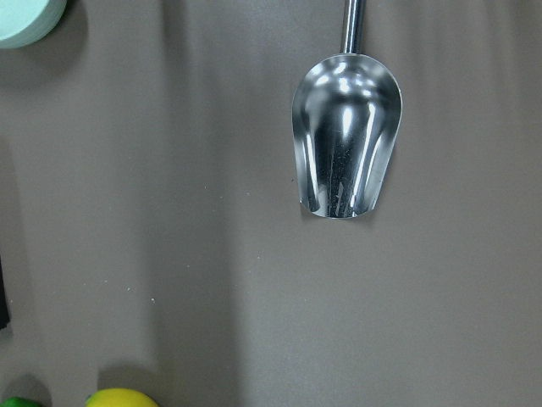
Camera-to-steel scoop seen at (347, 136) range?
a: 34.9 cm b: 63.8 cm
Answer: a
Looking at this photo, what's the depth of the spot at (517, 91)?
a: 70.5 cm b: 37.1 cm
Answer: b
The spot at (420, 379) is how far from the camera?
a: 37.3 cm b: 23.0 cm c: 60.4 cm
Answer: a
Estimate how far from the lens the spot at (283, 163) is.
a: 58.5 cm b: 89.3 cm c: 136.3 cm d: 38.4 cm
Answer: d
What's the straight distance from the steel scoop seen at (347, 136) over to the spot at (521, 327)?
a: 54.6 cm b: 81.6 cm c: 24.4 cm d: 36.5 cm
Answer: c
